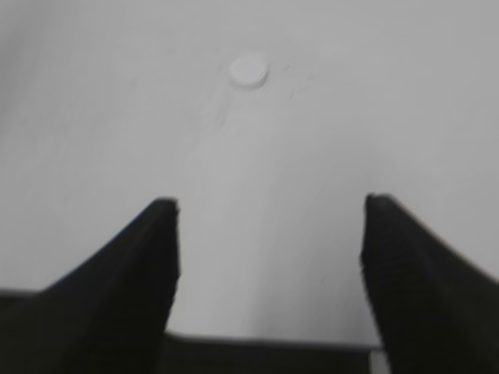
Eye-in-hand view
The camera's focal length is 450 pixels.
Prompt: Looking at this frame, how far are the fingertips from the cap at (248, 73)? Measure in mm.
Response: 347 millimeters

